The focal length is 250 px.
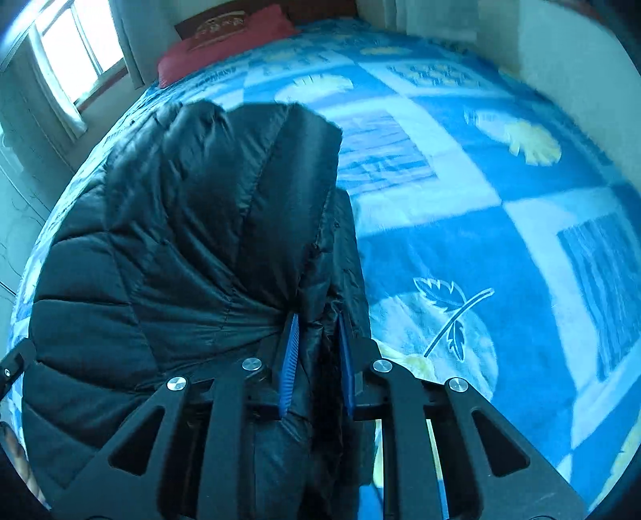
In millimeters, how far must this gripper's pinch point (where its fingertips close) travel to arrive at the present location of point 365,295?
36

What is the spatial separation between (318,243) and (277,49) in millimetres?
978

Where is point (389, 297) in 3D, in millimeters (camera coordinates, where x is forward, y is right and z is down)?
(154, 44, 24)

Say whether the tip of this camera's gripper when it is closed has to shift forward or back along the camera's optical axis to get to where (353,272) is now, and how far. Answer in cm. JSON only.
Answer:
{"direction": "forward", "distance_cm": 2.2}

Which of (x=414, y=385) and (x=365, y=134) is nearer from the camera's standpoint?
(x=414, y=385)

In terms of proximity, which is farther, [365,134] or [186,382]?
[365,134]

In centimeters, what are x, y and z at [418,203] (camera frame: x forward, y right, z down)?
(18.5, 7.8, -4.5)

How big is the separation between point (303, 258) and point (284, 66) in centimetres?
59.9

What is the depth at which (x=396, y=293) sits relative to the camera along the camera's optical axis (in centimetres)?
15.4

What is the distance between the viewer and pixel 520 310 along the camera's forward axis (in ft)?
0.417

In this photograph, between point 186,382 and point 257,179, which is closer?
point 186,382

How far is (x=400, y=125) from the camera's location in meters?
0.244

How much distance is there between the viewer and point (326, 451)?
9.3cm

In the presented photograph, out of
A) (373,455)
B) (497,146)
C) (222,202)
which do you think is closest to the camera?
(373,455)

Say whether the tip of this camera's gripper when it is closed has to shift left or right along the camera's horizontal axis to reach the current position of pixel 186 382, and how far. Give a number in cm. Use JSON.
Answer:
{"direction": "left", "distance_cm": 4.4}

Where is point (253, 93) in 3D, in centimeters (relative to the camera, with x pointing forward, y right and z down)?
(38.9, -13.1, -32.2)

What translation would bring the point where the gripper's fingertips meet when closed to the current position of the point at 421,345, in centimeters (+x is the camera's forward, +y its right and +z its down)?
(0.7, 6.0, 1.6)

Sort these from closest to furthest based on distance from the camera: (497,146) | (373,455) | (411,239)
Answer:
1. (373,455)
2. (411,239)
3. (497,146)

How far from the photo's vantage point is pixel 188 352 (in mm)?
125

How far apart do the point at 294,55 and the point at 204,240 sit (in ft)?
2.358

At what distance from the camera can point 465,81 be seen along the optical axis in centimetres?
30.2

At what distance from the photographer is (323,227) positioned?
0.450 feet

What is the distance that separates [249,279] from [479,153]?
0.246 m

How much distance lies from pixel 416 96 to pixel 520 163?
0.595 feet

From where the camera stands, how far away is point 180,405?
5.3cm

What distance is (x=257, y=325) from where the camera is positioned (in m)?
0.130

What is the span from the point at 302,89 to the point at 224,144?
310 millimetres
